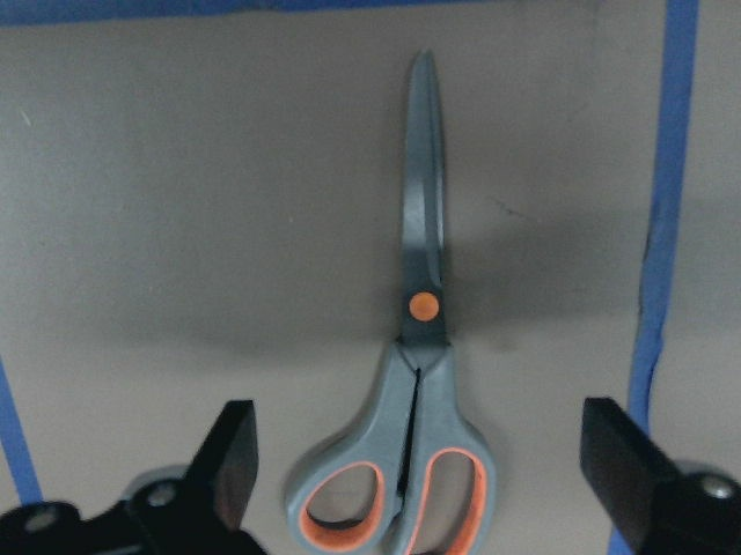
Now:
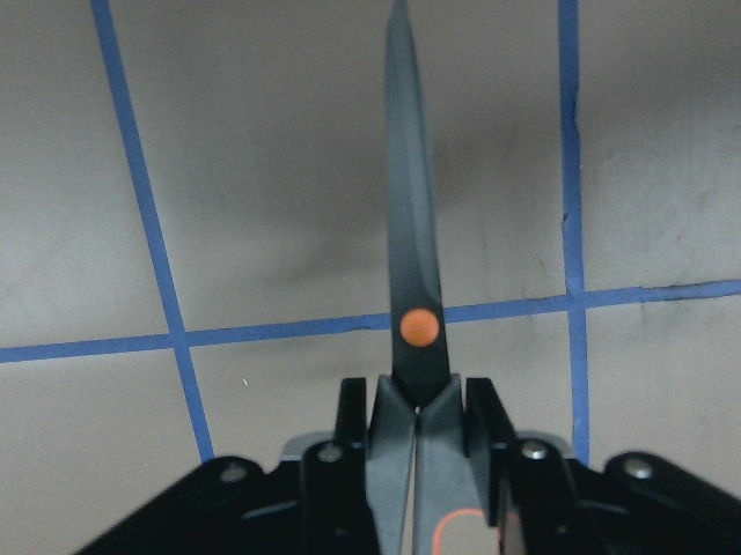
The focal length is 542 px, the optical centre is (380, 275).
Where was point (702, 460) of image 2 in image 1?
out of view
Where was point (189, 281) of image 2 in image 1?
out of view
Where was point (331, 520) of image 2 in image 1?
on the gripper
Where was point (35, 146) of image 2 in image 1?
out of view
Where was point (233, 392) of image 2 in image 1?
[12, 145]
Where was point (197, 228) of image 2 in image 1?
out of view
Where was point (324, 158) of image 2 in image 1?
out of view
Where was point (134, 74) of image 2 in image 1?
out of view
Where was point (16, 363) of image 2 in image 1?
out of view
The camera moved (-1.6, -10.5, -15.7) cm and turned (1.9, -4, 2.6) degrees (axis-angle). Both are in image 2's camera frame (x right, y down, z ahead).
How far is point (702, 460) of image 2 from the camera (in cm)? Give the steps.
Same point in image 1: out of view, so can't triangulate
Estimated depth ≈ 34.0 cm
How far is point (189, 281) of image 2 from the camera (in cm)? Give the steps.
Same point in image 1: out of view, so can't triangulate
Estimated depth ≈ 32.1 cm
